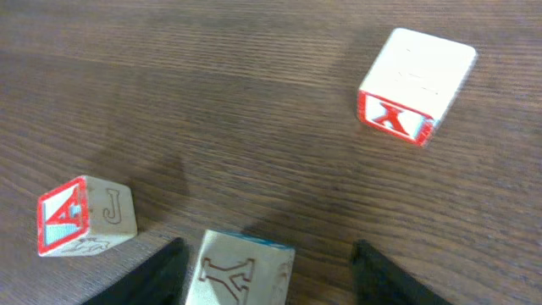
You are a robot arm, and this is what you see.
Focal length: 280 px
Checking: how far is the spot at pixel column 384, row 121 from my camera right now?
Roughly 12.1 cm.
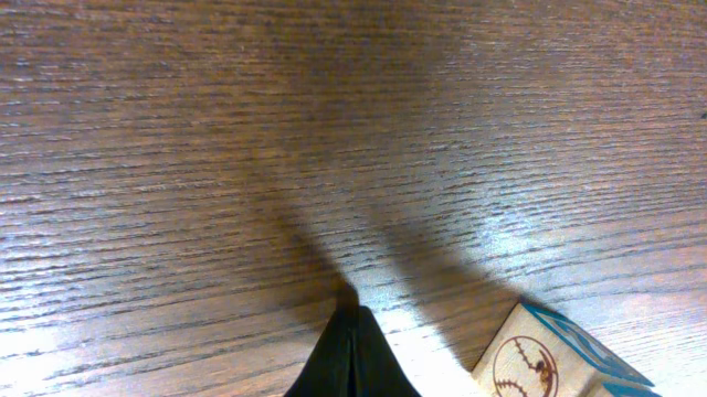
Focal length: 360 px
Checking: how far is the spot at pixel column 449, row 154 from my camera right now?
Roughly 9.0 cm.
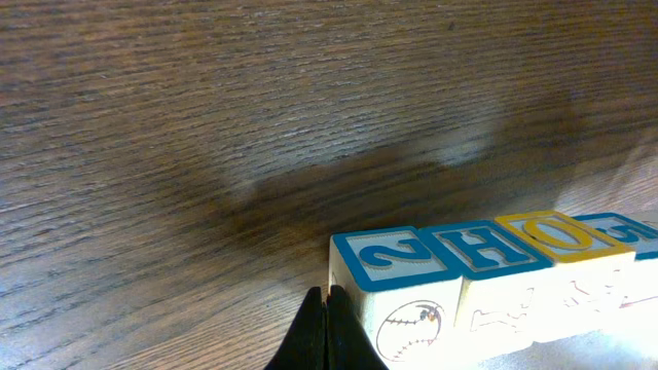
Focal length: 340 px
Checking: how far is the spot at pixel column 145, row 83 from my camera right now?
Roughly 7.3 cm.
